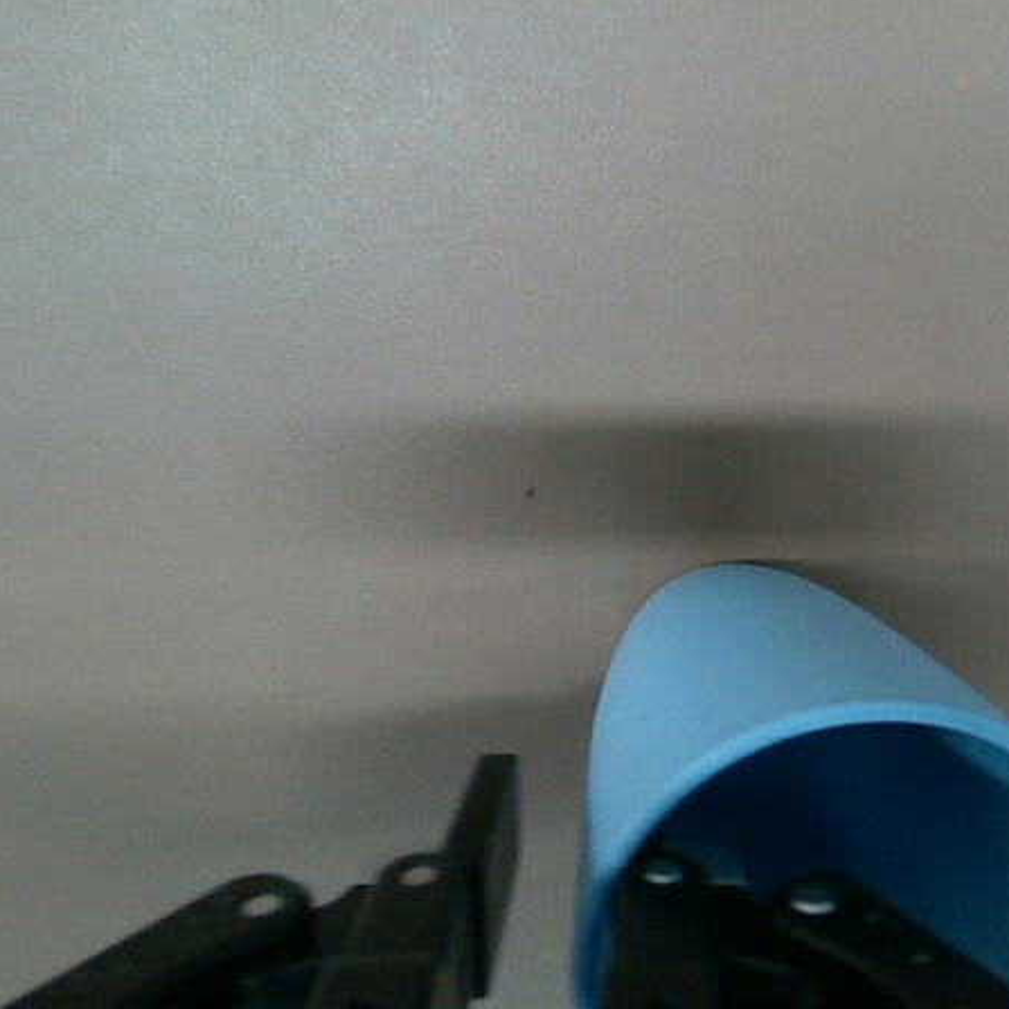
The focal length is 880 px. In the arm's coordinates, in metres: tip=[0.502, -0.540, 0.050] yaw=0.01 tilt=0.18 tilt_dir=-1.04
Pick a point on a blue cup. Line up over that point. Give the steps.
Blue cup: at (836, 829)
Going straight down, the gripper lands at: (554, 666)
Error right in the picture ≈ 0.063 m
Error up in the picture ≈ -0.028 m
Picture right, in the arm's axes = (cos(yaw), sin(yaw)) = (cos(0.01), sin(0.01)) = (1.000, 0.010)
Picture up, in the arm's axes = (-sin(yaw), cos(yaw)) = (-0.010, 1.000)
Move = error right × picture right + error up × picture up = 0.063 × (1.000, 0.010) + (-0.028) × (-0.010, 1.000) = (0.063, -0.027) m
New position = tip + move = (0.502, -0.540) + (0.063, -0.027) = (0.565, -0.567) m
Distance to move = √(0.063² + (-0.027)²) = 0.069 m
Already lined up (within 0.02 m)? 0.069 ≥ 0.02, so no
